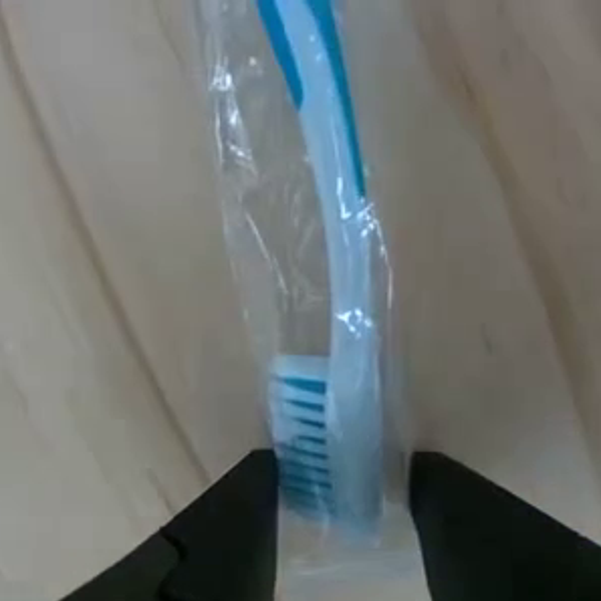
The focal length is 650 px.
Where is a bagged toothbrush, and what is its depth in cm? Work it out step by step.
Position in the image: (301, 224)
Opposite edges: (240, 294), (389, 268)
Apparent size = √((389 − 240)² + (294 − 268)²) = 151 px
True size ≈ 2.2 cm
Distance = focal length × true size ÷ apparent size = 650 × 2.2 ÷ 151 = 9.5 cm
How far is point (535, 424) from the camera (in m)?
0.100
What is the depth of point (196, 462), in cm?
11.0
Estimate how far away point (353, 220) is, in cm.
8.7
